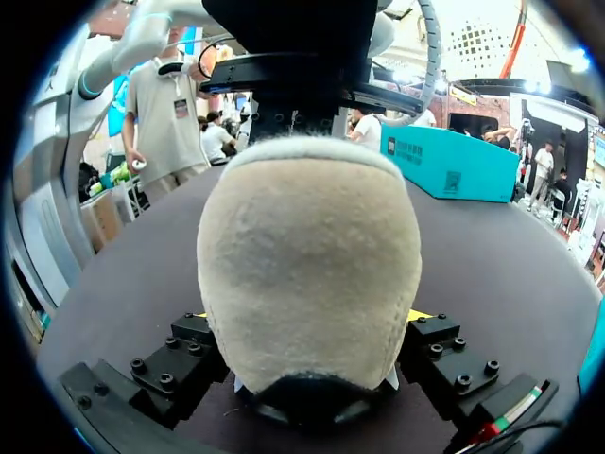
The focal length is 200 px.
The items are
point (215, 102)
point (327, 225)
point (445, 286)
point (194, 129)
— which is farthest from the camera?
point (215, 102)

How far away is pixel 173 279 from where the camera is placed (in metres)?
0.166

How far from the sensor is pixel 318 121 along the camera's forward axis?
3.63 inches

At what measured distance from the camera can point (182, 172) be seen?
30.28 inches

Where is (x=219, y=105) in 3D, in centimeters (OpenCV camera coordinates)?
(-201.3, -265.3, 317.8)

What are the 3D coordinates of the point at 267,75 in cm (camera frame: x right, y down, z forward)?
(-2.5, -8.2, 7.7)

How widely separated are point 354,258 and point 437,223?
271 mm

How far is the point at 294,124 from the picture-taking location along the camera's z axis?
0.307 ft

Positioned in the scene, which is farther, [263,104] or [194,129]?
[194,129]

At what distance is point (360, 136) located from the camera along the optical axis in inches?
83.44

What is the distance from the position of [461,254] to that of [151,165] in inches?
42.07

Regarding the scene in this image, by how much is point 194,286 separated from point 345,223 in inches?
6.94

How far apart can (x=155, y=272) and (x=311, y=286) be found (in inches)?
8.85

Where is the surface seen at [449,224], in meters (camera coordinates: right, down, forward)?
(0.203, -0.012, 0.254)

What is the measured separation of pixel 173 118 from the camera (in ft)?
2.038

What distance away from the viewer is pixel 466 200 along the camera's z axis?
13.44 inches

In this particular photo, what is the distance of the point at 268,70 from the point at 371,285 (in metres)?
0.109

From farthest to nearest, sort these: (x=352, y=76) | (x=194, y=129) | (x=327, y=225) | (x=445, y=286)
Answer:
(x=194, y=129)
(x=445, y=286)
(x=352, y=76)
(x=327, y=225)

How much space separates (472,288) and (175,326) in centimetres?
22.8

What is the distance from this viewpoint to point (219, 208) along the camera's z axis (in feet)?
0.163

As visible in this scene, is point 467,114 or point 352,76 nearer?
point 352,76

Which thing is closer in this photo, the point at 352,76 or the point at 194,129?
the point at 352,76

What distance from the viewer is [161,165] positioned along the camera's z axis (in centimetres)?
66.8
